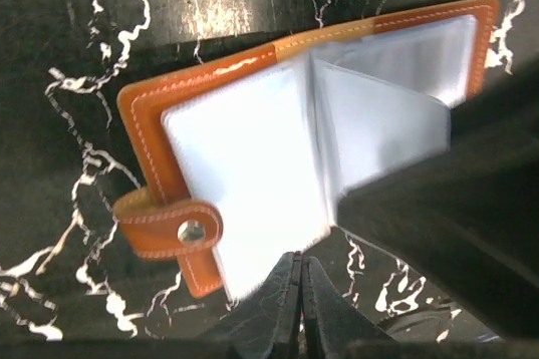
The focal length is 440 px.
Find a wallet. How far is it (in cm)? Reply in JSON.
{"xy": [274, 126], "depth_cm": 16.9}
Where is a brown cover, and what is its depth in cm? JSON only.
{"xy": [159, 207], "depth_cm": 15.6}
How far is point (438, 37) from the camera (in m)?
0.177
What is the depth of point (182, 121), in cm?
14.1
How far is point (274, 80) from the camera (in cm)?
16.0
